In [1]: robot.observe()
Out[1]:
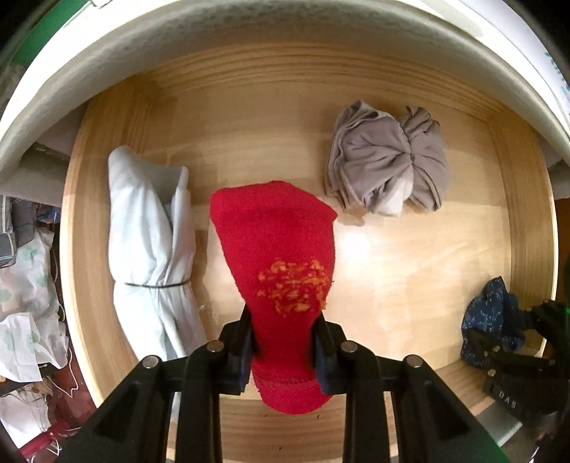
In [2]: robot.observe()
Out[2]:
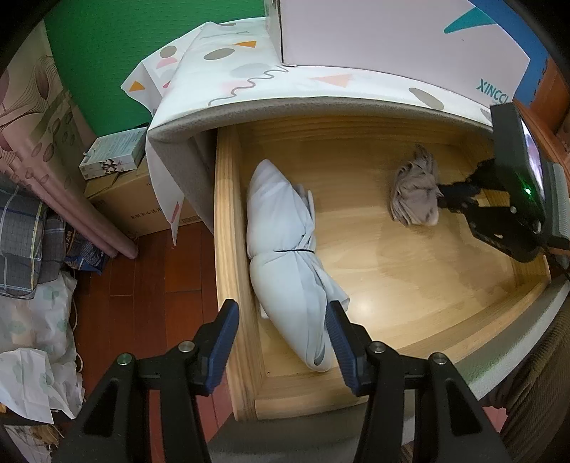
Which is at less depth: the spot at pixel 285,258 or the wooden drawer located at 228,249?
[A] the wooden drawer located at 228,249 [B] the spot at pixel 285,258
[A] the wooden drawer located at 228,249
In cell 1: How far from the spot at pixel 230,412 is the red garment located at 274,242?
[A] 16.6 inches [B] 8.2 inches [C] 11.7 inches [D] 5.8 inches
[D] 5.8 inches
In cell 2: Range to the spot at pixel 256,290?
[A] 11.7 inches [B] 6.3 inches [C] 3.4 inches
[B] 6.3 inches
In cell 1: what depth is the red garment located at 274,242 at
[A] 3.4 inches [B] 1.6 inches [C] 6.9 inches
[A] 3.4 inches
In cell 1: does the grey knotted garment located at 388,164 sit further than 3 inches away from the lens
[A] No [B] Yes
[B] Yes
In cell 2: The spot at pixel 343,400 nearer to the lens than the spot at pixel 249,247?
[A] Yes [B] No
[A] Yes
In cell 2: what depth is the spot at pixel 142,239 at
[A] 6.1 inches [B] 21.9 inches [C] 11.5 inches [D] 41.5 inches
[B] 21.9 inches
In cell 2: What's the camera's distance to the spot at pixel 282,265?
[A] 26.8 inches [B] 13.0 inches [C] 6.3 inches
[C] 6.3 inches
